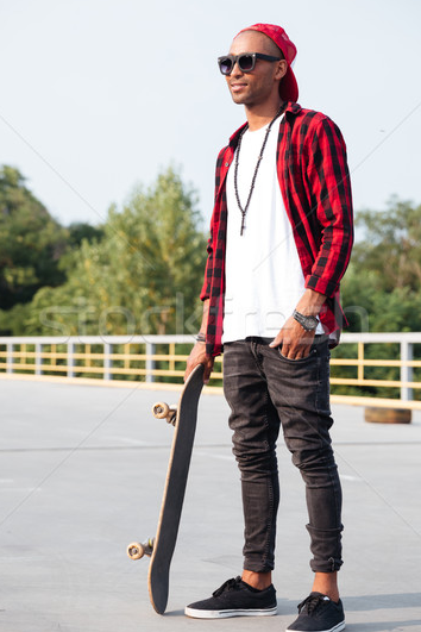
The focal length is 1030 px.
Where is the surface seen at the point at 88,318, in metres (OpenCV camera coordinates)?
(-5.84, 0.11, 49.34)

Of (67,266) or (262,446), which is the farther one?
(67,266)

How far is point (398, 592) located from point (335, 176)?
1.40 m

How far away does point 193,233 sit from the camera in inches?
1872

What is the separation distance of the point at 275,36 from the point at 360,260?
6075 centimetres

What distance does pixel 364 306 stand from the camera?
97.2ft

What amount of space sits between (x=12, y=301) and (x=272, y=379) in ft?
207

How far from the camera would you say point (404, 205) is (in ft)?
214

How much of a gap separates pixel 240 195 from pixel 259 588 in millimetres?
1205

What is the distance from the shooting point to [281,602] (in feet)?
10.7

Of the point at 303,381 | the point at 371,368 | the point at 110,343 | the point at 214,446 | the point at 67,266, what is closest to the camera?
the point at 303,381

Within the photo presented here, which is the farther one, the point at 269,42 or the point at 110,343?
the point at 110,343

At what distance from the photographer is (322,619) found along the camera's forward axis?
2854 millimetres

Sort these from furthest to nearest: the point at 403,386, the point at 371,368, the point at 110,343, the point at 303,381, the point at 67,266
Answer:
1. the point at 67,266
2. the point at 371,368
3. the point at 110,343
4. the point at 403,386
5. the point at 303,381

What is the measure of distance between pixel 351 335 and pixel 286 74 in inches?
419

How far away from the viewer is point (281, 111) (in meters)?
3.23

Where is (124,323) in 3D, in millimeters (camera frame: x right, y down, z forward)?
(-4113, 340, 49159)

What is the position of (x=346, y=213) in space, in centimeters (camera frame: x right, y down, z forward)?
(40, -30, 300)

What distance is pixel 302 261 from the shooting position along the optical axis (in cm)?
306

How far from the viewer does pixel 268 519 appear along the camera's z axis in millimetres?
3182

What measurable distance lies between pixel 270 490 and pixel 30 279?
61255 mm

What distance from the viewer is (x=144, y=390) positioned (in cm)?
1797

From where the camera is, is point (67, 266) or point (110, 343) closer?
point (110, 343)
